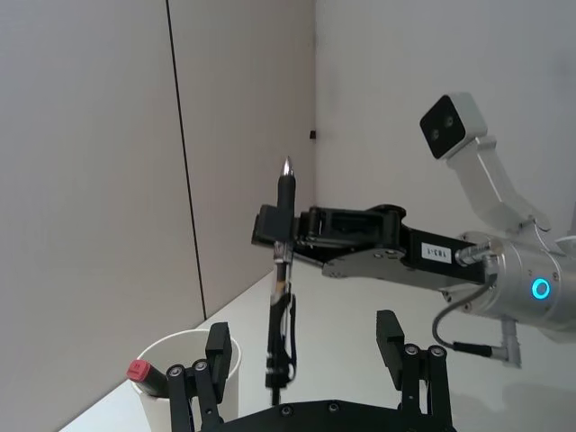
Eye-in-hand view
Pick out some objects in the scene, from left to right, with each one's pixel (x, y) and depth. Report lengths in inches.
red capped marker: [149, 380]; 9.8 in
white cup: [184, 347]; 13.2 in

